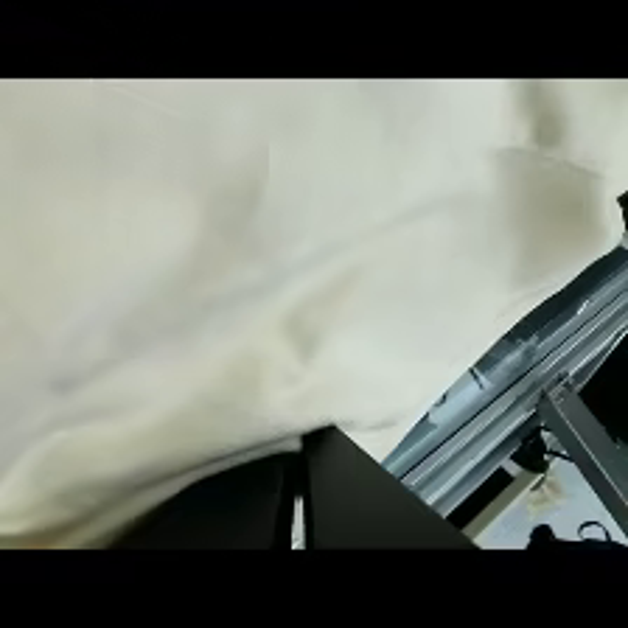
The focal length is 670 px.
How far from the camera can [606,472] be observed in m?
0.42

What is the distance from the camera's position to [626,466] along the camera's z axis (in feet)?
1.40

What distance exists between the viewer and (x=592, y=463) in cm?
43.0
